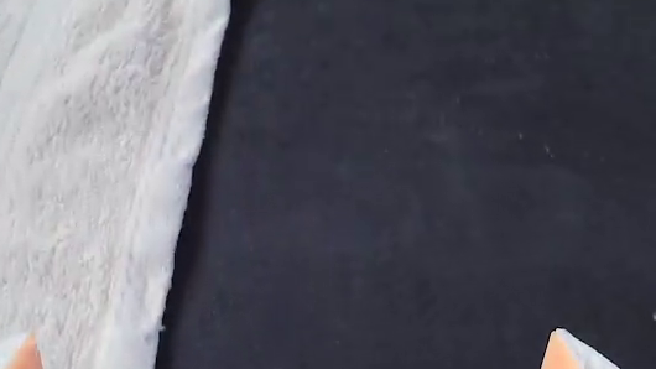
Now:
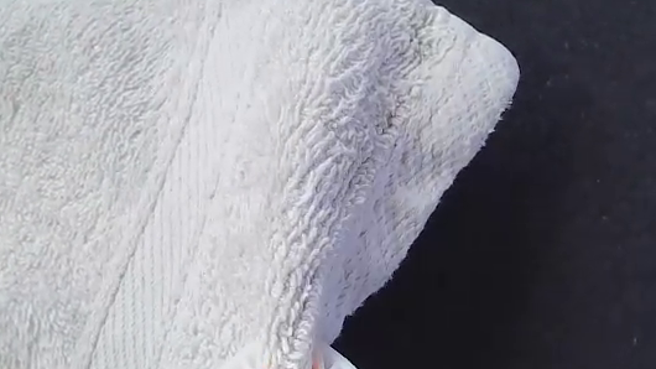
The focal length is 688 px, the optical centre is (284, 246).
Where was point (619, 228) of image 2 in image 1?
[302, 42]
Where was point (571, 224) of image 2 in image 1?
[262, 46]
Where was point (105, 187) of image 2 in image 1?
out of view
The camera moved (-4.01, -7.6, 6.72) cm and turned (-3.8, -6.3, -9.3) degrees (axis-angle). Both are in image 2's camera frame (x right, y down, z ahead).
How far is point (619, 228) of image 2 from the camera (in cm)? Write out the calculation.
Match in image 1: (302, 42)
Lens distortion: too large to triangulate
Depth ≈ 15.0 cm
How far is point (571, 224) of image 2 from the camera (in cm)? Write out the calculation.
Match in image 1: (262, 46)
Lens distortion: too large to triangulate
Depth ≈ 15.2 cm
